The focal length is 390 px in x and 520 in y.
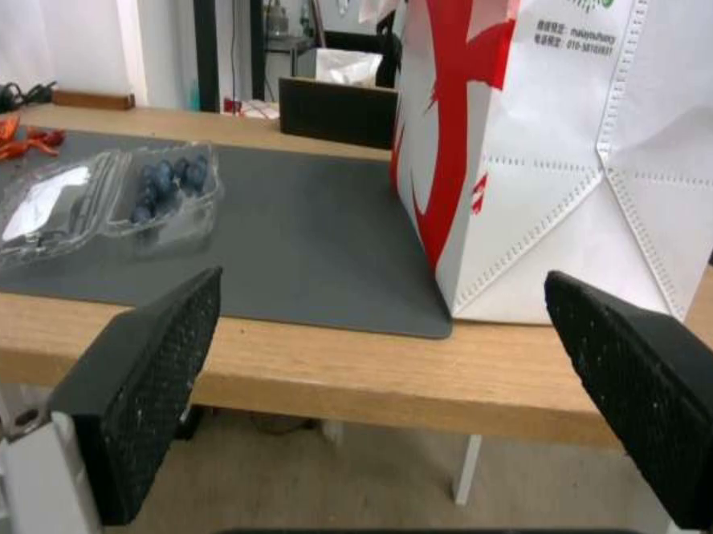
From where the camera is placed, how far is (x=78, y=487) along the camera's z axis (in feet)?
0.20

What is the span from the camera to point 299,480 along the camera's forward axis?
108.0 cm

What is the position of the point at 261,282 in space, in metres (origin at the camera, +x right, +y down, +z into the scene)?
(-0.079, 0.010, 0.324)

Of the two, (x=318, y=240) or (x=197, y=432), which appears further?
(x=197, y=432)

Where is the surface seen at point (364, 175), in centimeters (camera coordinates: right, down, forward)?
(1.2, -10.2, 57.9)

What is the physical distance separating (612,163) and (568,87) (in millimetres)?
58

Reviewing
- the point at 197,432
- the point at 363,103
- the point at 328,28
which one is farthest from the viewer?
the point at 328,28

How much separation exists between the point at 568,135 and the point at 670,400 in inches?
8.65

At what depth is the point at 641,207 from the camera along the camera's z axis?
285mm

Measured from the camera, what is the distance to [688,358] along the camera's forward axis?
80 mm

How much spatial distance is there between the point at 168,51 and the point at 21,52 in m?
0.29

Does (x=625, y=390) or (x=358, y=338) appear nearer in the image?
(x=625, y=390)

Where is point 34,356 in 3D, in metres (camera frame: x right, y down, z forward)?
(-0.204, 0.042, 0.241)

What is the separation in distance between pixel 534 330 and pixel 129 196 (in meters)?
0.39

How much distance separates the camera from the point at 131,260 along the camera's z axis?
330 mm

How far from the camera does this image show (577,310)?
10.5 centimetres

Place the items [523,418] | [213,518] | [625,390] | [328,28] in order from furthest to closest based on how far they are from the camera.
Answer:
[328,28] > [213,518] > [523,418] > [625,390]

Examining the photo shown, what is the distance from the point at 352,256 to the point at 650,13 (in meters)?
0.25

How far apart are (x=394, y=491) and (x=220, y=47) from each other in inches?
39.97

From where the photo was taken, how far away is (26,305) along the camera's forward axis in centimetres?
27.4

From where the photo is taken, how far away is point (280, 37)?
5.986 feet

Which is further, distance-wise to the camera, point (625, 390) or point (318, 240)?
point (318, 240)

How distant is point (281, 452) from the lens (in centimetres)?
114.6
